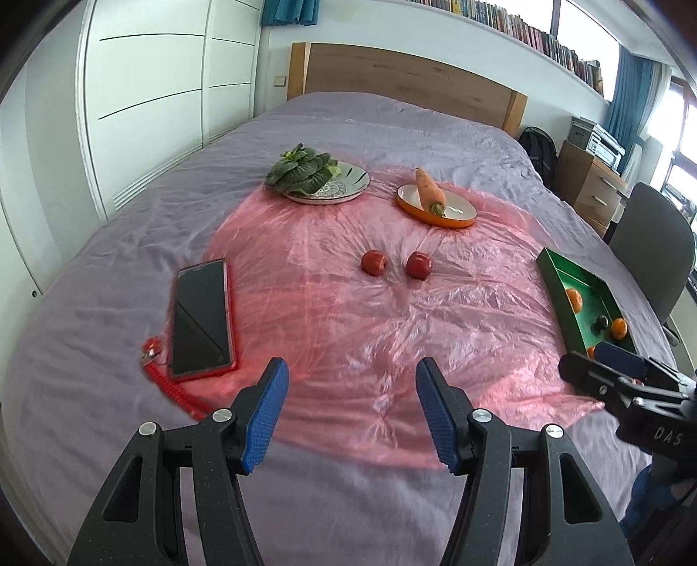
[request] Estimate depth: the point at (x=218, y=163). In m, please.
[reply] 0.529 m
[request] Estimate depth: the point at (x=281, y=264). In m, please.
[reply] 0.314 m
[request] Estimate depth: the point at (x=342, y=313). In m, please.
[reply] 0.276 m
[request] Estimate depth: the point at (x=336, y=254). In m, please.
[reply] 0.343 m
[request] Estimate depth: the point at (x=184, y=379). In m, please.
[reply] 0.208 m
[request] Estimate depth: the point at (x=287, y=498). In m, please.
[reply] 0.152 m
